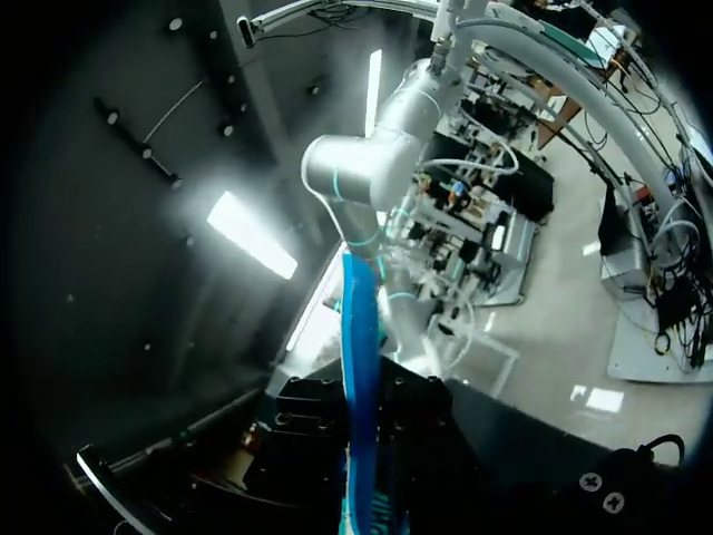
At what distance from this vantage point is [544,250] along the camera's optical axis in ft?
4.706

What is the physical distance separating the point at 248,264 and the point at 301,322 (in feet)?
8.227

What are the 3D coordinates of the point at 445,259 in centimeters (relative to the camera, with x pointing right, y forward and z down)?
(124.5, 341.6, -23.3)

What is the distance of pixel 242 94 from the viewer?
4.907 ft

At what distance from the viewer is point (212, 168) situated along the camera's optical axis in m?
1.921

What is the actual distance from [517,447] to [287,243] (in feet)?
14.313

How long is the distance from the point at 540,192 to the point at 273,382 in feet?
20.964

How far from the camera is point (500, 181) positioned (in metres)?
1.588

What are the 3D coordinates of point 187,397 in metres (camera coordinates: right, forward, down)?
(-2.985, 2.787, 2.095)

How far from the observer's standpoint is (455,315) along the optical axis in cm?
268.9

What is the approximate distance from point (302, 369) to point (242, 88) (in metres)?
5.644

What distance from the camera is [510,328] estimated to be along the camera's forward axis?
4.881 ft

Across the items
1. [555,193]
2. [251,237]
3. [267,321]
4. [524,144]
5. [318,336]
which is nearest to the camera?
[555,193]

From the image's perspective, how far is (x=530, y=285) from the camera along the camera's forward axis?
1455 mm

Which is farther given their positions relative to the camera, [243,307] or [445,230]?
[243,307]

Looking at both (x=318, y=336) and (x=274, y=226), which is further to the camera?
(x=318, y=336)

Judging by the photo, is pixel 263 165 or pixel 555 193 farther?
pixel 263 165

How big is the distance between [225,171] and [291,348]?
4534mm

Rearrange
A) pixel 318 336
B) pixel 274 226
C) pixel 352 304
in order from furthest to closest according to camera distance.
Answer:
pixel 318 336 > pixel 274 226 > pixel 352 304

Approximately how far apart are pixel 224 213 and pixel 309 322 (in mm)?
4423

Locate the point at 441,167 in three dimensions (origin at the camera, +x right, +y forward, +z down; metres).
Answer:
(0.713, 1.891, -0.962)

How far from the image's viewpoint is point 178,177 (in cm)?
145.5

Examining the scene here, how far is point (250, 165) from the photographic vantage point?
7.934 ft
